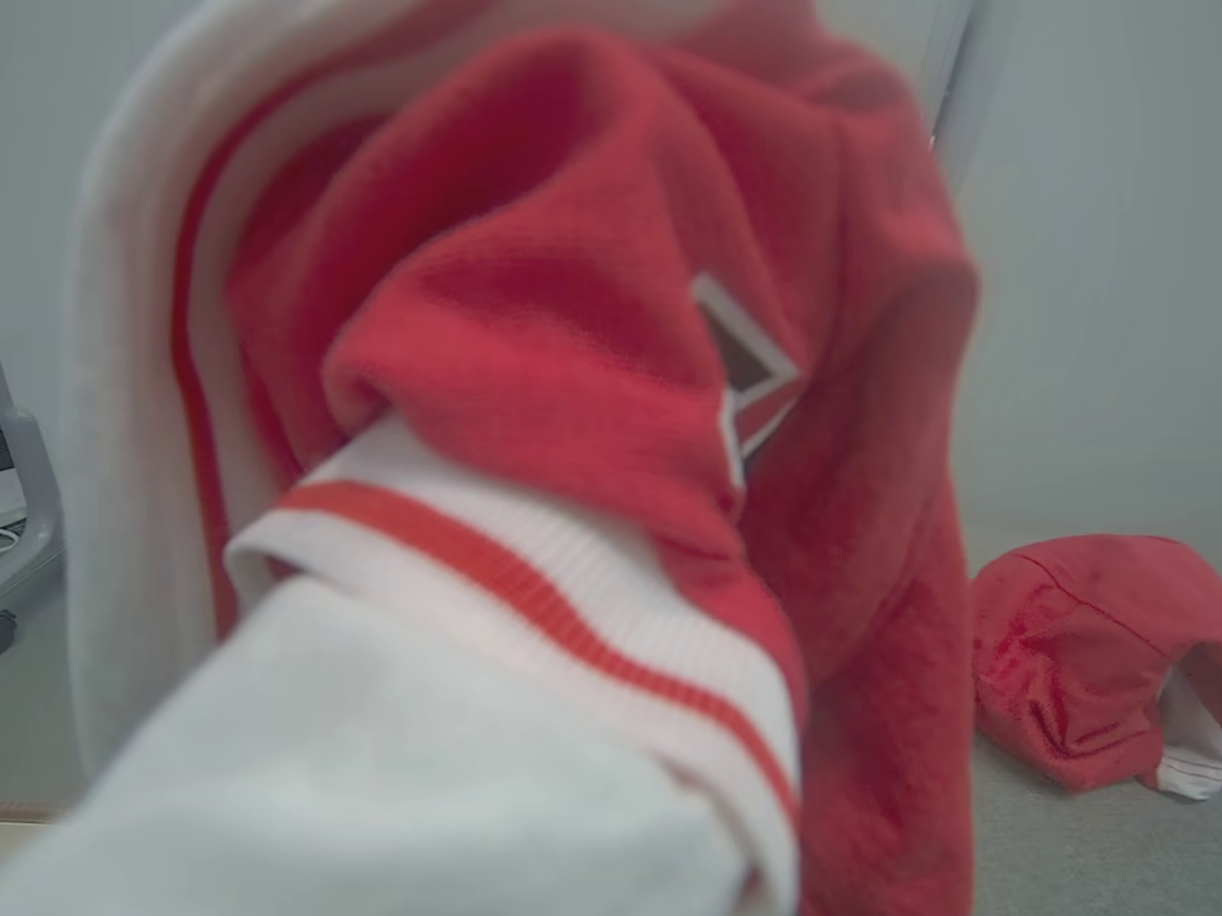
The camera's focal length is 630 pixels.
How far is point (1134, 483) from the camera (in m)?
0.765
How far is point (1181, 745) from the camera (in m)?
0.251
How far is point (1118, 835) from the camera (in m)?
0.231
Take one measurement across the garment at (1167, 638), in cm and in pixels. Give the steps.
Physical size ≈ 10.2 cm
Edges: (1167, 539), (1167, 788)
Size in the image = 788 − 539 = 249 px
